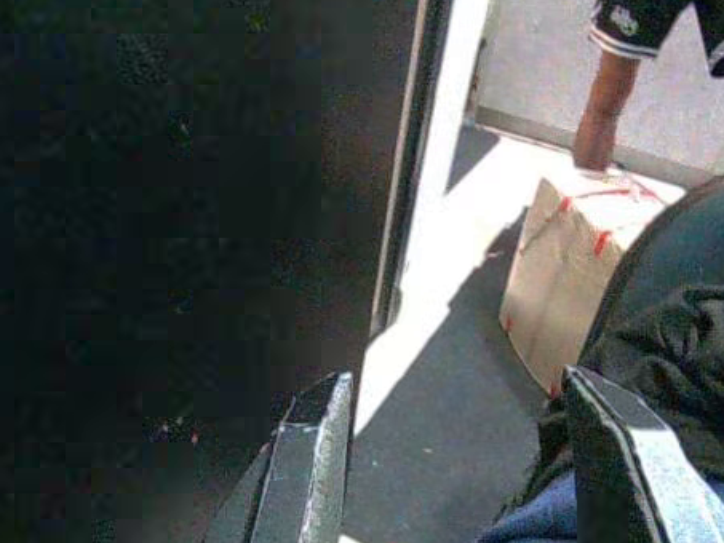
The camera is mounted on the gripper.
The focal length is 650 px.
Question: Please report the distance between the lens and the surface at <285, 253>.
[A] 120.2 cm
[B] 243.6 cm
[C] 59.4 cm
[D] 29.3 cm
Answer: [D] 29.3 cm

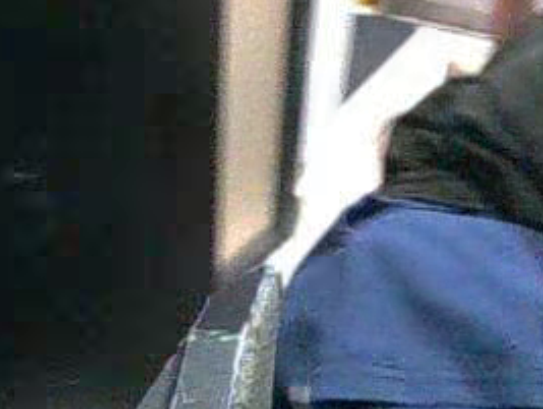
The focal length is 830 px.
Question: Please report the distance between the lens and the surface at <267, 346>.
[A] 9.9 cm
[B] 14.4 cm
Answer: [A] 9.9 cm

